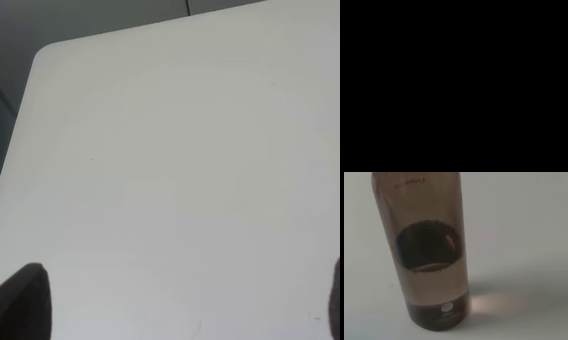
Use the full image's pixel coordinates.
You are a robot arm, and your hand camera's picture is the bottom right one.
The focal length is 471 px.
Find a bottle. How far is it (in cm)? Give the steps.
Position in the image: (420, 218)
Endpoints: (380, 215), (462, 209)
Apparent size = sqrt((462 - 380)^2 + (215 - 209)^2) = 82 px
Actual size: about 6.0 cm
Depth = focal length * actual size / apparent size = 471 * 6.0 / 82 = 34.5 cm
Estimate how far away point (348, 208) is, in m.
0.56
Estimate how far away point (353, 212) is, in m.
0.56
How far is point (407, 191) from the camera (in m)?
0.32
